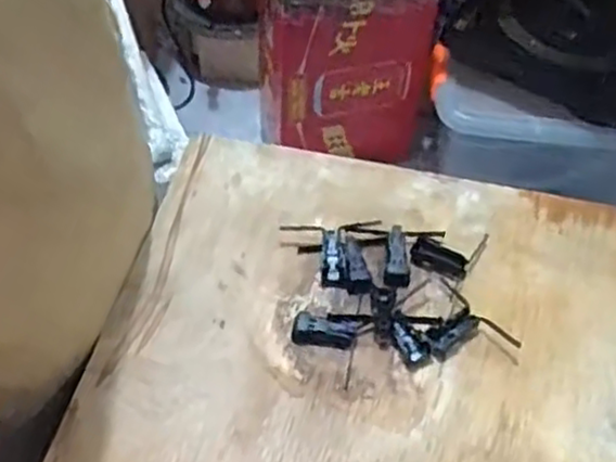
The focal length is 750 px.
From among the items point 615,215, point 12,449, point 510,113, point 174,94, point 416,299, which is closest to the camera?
point 12,449

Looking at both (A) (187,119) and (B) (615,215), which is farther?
(A) (187,119)

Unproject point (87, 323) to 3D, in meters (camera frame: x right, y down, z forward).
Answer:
(-0.163, 0.069, 0.550)

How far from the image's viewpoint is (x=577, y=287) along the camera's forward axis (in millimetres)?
614

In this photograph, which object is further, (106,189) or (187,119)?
(187,119)

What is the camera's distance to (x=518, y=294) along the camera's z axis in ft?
1.98

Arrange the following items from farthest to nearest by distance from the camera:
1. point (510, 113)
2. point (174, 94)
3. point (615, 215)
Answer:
point (174, 94) → point (510, 113) → point (615, 215)

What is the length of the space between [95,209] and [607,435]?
393 millimetres

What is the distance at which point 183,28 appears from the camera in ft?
3.90

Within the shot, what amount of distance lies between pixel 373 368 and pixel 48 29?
1.069 ft

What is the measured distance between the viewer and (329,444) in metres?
0.52

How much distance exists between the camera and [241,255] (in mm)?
624

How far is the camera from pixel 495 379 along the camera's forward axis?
0.56m

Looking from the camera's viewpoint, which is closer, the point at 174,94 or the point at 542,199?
the point at 542,199

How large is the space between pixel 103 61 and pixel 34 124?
0.11 metres

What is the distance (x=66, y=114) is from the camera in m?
0.45

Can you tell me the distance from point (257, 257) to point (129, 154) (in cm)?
13.5

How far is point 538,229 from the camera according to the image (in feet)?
2.13

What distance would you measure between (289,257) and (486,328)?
168 millimetres

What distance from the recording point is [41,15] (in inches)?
15.51

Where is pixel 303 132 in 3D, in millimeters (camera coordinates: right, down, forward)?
(-7, -130, 991)

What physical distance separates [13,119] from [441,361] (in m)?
0.35

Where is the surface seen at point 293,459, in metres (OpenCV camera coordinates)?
(-0.010, 0.158, 0.515)
